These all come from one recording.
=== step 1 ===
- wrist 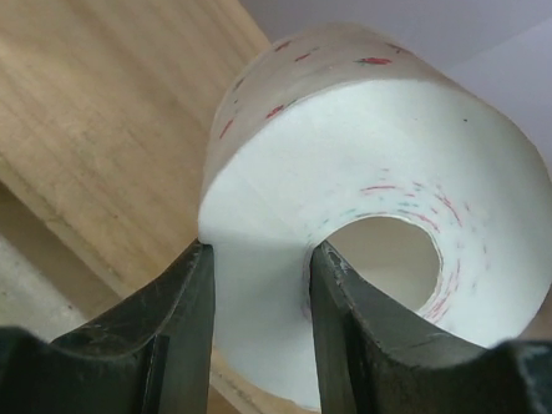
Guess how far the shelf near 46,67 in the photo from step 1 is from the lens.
Approximately 22.3 centimeters
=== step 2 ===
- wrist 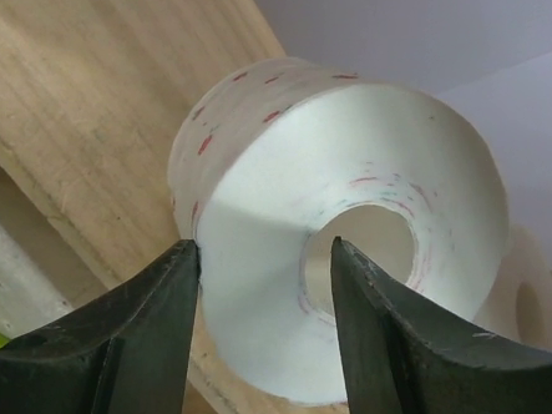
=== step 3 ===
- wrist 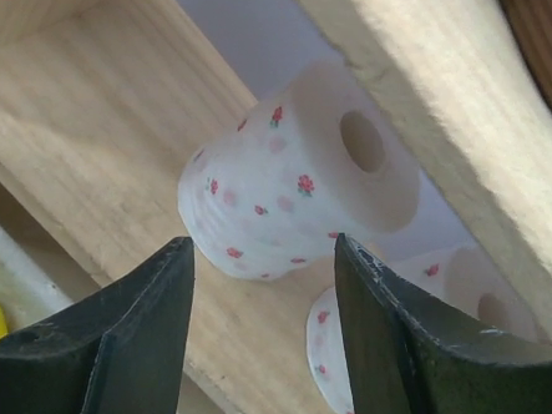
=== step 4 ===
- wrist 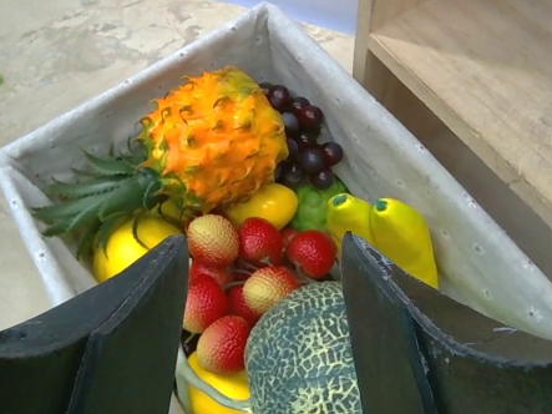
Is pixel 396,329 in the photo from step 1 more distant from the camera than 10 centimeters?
No
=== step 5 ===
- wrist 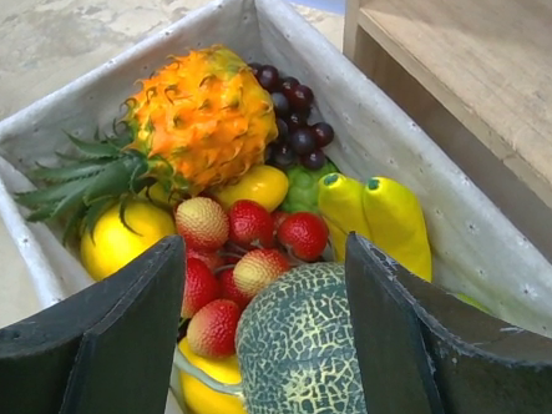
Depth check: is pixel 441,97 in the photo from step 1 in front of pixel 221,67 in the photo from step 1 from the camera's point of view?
Yes
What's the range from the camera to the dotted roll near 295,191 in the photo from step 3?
Approximately 25.9 centimeters
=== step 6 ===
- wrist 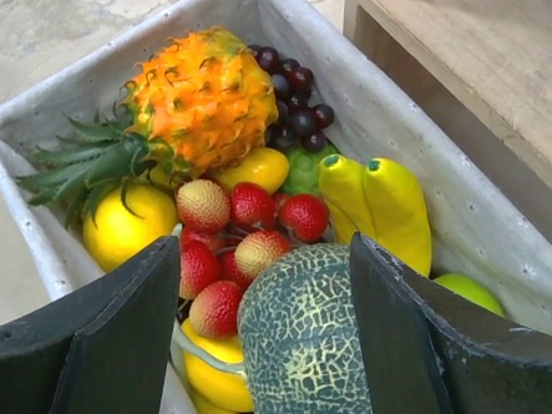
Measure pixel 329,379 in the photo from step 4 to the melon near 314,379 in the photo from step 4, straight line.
Approximately 0.7 centimeters
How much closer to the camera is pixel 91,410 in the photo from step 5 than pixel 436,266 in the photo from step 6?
31.7 centimeters
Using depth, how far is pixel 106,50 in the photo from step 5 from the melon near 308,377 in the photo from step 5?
Approximately 51.3 centimeters
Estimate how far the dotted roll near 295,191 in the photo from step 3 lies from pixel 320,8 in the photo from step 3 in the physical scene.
Approximately 14.0 centimeters
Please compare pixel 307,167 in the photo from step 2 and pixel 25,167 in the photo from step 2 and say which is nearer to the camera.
Pixel 307,167 in the photo from step 2
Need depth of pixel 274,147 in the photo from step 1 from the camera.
Approximately 12.9 centimeters
